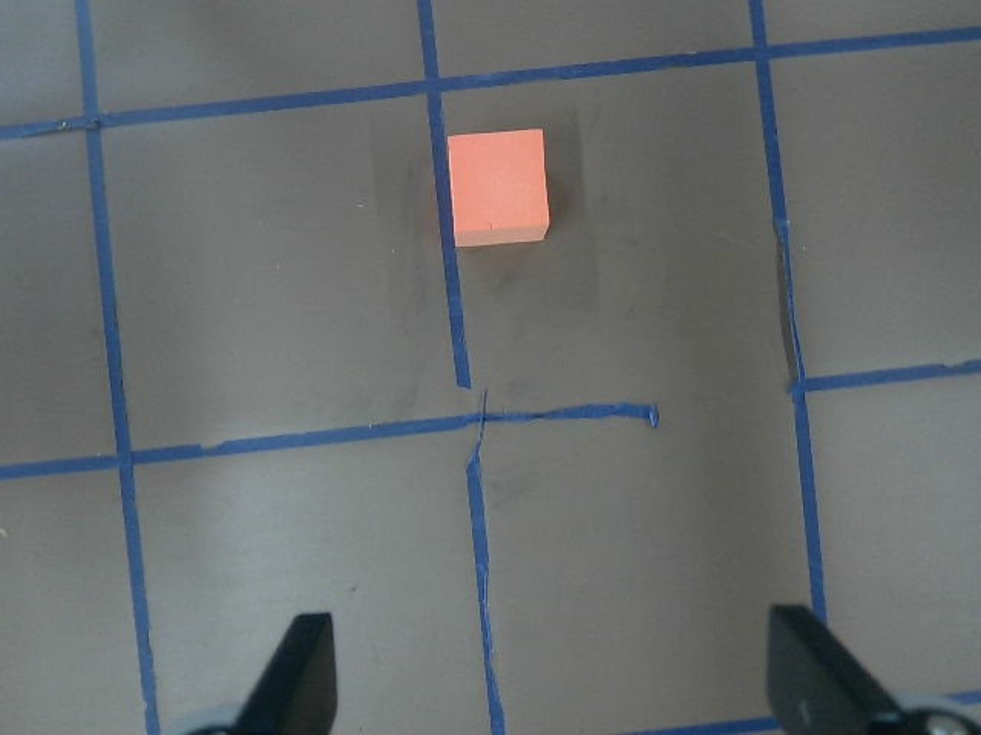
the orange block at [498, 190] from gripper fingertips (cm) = 33
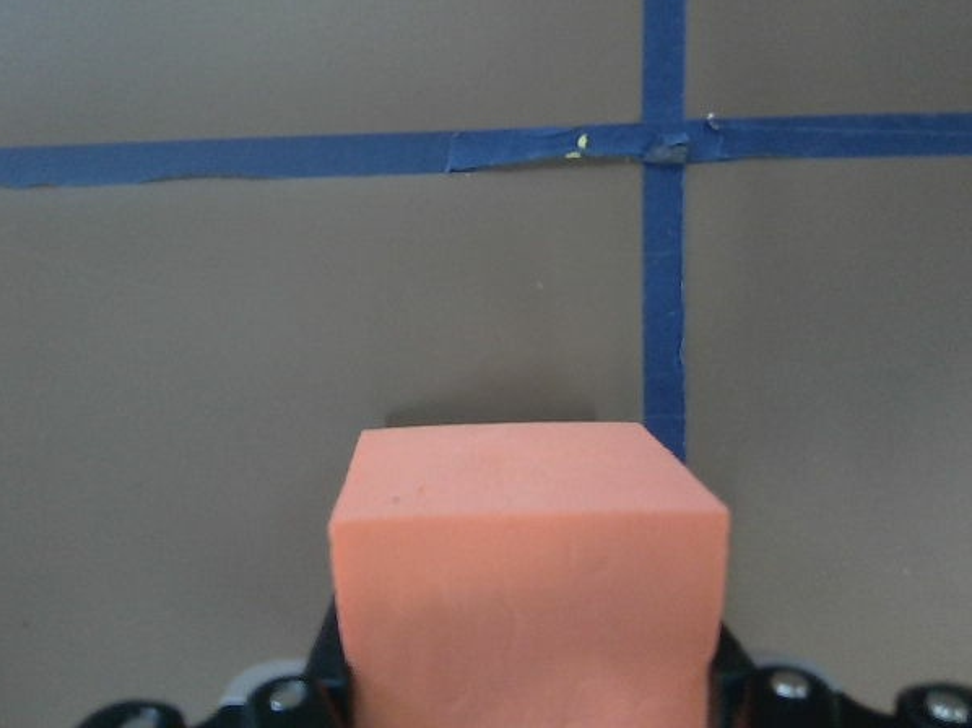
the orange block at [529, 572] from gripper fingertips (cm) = 4
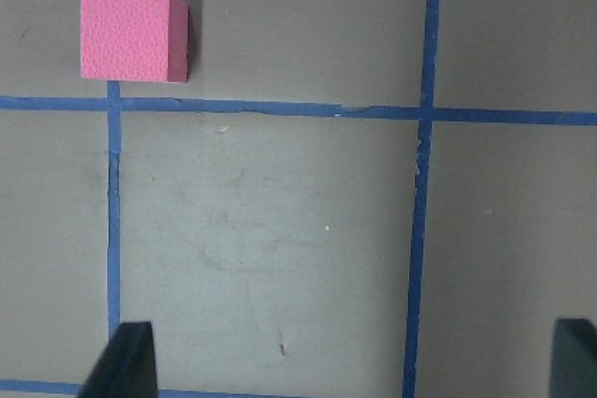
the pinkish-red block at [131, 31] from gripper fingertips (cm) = 34
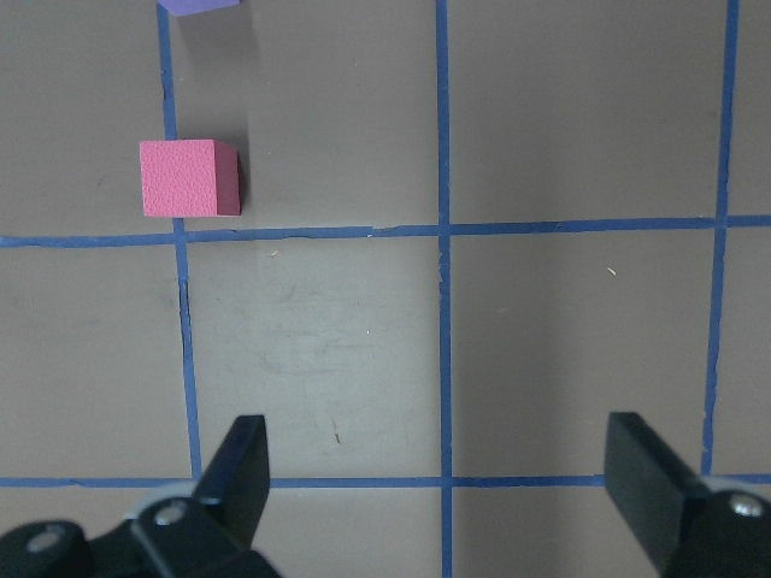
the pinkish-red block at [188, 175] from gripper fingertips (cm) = 36
